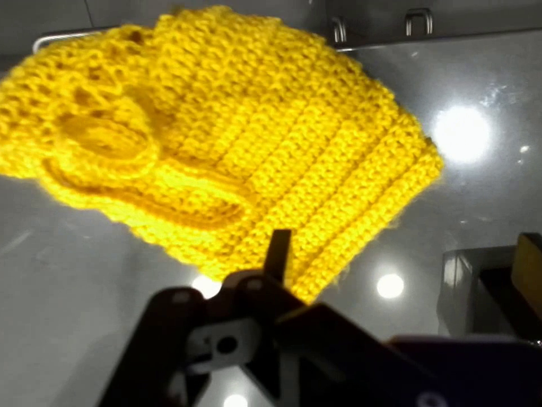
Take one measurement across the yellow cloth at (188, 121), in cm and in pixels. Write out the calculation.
Actual size ≈ 21.5 cm
Opposite edges: (38, 52), (395, 218)
Apparent size = √((395 - 38)² + (218 - 52)²) = 394 px
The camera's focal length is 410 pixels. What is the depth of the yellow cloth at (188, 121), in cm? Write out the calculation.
Depth = focal length · actual size / apparent size = 410 · 21.5 / 394 = 22.4 cm
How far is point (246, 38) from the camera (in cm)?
21.7
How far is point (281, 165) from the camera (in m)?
0.252
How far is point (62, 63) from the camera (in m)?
0.211
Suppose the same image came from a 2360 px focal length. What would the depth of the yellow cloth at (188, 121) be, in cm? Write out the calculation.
Depth = focal length · actual size / apparent size = 2360 · 21.5 / 394 = 128.8 cm
